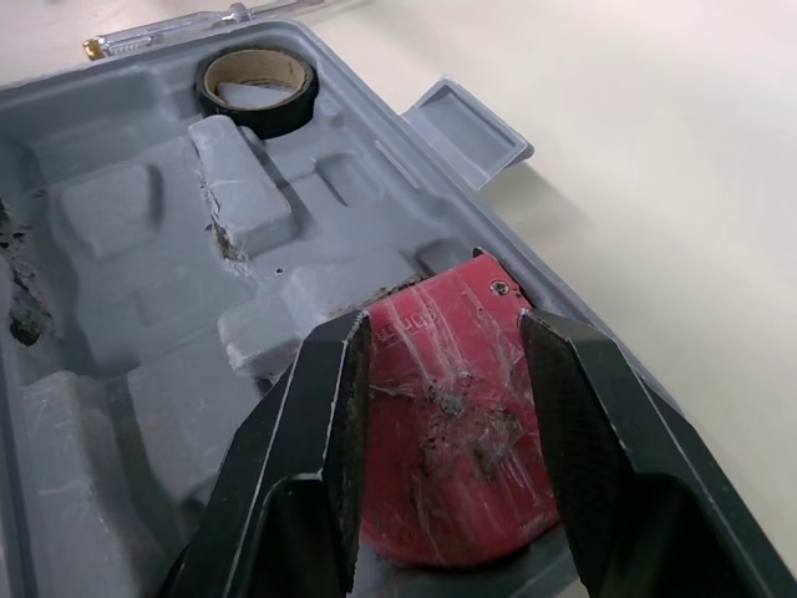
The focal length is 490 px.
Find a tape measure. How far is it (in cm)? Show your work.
Location: (456, 435)
Edge pixels: (426, 279), (465, 566)
Size in pixels = sqrt((465 - 426)^2 + (566 - 279)^2) = 290 px
True size: about 5.9 cm
Depth = focal length * true size / size in pixels = 490 * 5.9 / 290 = 10.0 cm
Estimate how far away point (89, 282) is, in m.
0.13
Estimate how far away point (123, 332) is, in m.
0.12
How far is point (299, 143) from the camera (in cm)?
16.2
